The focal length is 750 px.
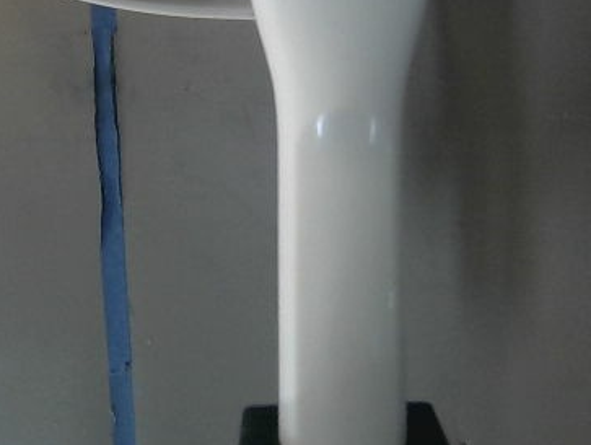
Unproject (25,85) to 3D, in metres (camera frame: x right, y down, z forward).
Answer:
(-0.097, -0.049, 0.267)

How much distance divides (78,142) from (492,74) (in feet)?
0.480

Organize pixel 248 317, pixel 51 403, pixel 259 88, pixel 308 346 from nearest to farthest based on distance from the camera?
1. pixel 308 346
2. pixel 259 88
3. pixel 248 317
4. pixel 51 403

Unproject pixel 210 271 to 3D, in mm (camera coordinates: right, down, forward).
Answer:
(-31, 18, 278)

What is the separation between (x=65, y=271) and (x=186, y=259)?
0.048m

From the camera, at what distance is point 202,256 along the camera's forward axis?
0.908 feet

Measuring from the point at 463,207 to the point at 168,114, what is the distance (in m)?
0.107

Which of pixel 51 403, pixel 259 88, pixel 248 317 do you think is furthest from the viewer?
pixel 51 403

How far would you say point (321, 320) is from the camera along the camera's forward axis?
0.139 meters

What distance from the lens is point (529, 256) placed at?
0.259 metres

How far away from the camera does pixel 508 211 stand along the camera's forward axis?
0.836 ft

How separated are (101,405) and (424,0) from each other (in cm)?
21.9

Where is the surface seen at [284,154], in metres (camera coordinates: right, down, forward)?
(-0.002, -0.013, 0.146)

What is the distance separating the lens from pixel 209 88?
25.8 centimetres

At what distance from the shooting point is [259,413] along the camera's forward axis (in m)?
0.156

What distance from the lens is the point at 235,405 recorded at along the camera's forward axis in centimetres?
29.3

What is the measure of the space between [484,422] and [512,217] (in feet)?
0.256

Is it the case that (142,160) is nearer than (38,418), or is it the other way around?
(142,160)

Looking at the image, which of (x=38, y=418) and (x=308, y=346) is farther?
(x=38, y=418)

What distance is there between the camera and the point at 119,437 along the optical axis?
12.01 inches

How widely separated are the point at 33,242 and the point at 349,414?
0.185m

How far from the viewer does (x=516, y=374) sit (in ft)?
0.891

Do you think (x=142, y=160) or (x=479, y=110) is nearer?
(x=479, y=110)
